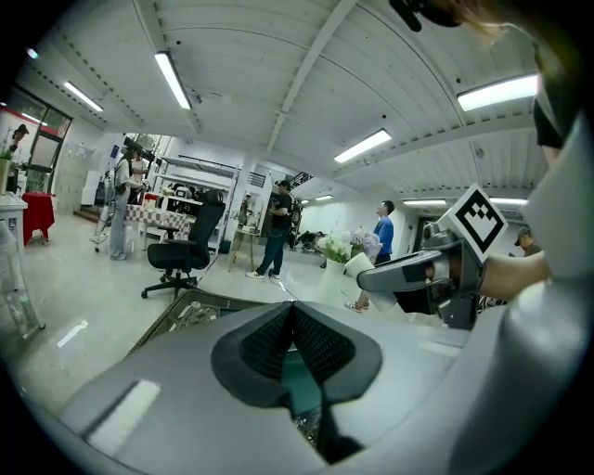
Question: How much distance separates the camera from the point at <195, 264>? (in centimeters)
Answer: 110 cm

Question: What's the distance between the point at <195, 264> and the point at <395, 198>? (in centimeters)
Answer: 504 cm

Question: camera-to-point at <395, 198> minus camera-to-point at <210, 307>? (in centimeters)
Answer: 332 cm

